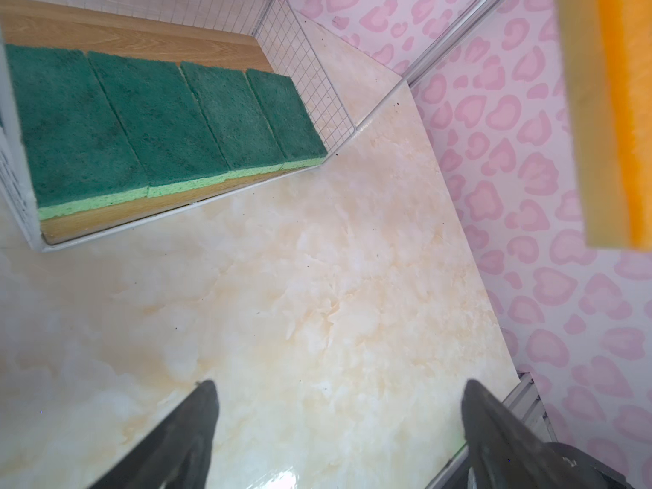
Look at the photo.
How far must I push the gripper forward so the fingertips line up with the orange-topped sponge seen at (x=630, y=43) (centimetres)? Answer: 6.2cm
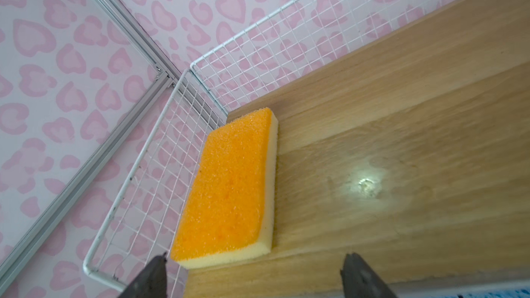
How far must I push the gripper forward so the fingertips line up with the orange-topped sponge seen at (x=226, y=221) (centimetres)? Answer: 5.8cm
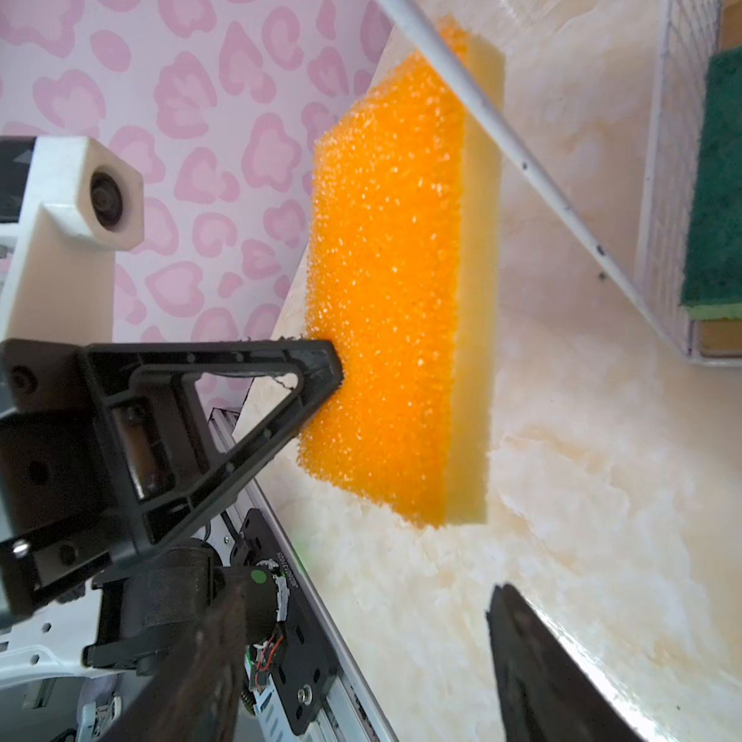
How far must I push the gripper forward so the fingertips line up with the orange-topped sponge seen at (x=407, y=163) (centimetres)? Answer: 6.2cm
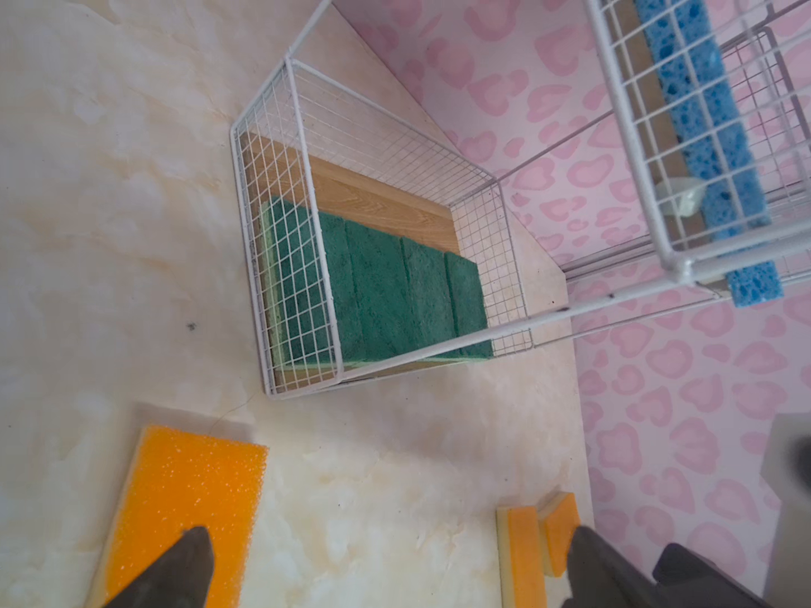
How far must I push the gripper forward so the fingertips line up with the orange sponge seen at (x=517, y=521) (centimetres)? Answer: 24.0cm
